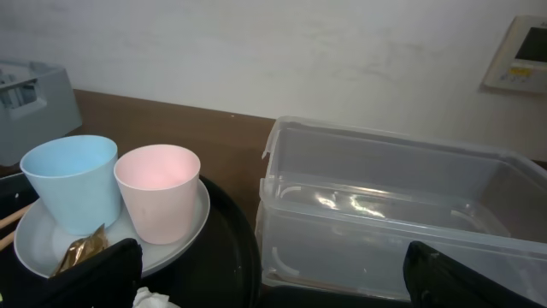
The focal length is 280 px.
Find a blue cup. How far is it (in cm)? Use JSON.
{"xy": [67, 166], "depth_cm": 28.3}
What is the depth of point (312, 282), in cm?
27.1
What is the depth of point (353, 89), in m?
0.57
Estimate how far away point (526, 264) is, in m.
0.22
